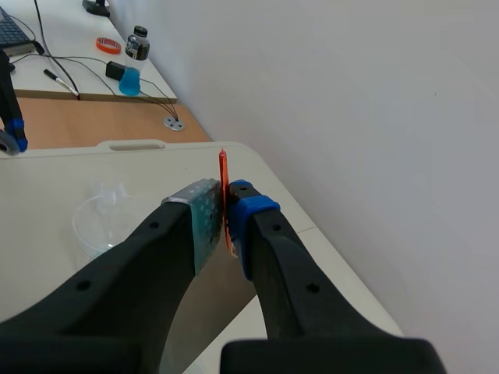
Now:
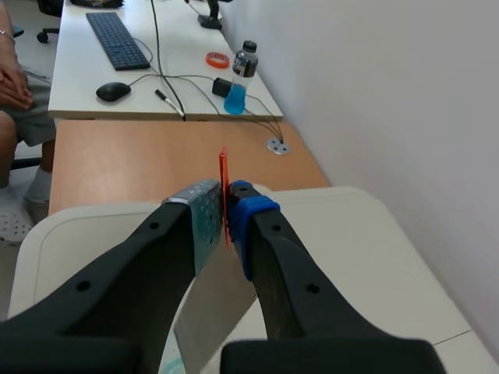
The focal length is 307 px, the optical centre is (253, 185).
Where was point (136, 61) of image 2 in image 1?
[17, 40]
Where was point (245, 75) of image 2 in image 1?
[138, 58]
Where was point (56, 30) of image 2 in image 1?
out of view
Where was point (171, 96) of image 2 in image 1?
[62, 76]
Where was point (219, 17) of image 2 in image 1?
[106, 5]
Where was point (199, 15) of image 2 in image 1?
[85, 1]
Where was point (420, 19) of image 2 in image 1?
[275, 16]
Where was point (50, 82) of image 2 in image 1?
out of view
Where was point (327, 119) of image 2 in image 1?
[215, 98]
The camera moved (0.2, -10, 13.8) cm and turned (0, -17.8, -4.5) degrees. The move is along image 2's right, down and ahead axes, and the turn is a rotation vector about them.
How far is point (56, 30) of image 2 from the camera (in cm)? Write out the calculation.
In image 1: out of view, so can't triangulate
Depth by eye ≈ 219.3 cm
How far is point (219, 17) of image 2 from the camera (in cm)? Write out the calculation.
In image 1: (106, 5)
Lens distortion: small
Corrected for the turn = (106, 5) rotated by (0, 17.8, 4.5) degrees = (224, 14)
Disparity in x = 224 − 219 = 5 px, too small to triangulate
Depth by eye ≈ 150.3 cm
